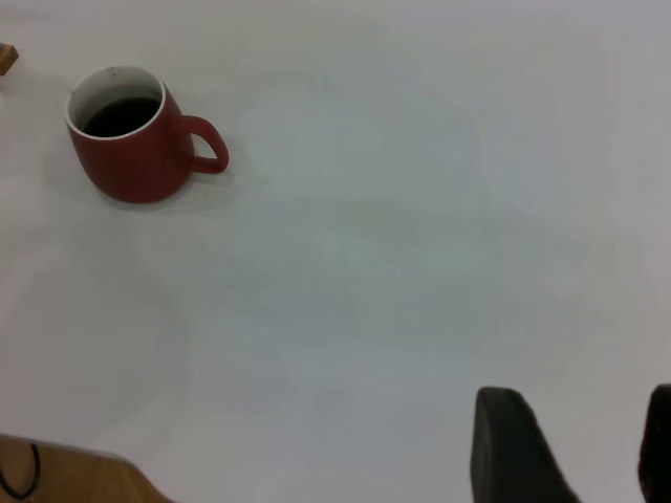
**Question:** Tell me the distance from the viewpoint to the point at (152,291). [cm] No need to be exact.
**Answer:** 54cm.

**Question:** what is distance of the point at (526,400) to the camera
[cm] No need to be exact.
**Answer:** 49cm.

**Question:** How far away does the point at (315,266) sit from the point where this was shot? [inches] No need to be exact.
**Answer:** 22in.

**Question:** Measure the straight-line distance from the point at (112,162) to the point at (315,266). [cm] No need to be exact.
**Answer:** 19cm.

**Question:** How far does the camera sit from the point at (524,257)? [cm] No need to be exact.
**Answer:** 55cm.

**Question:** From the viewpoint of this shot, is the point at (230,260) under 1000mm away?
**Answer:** Yes.

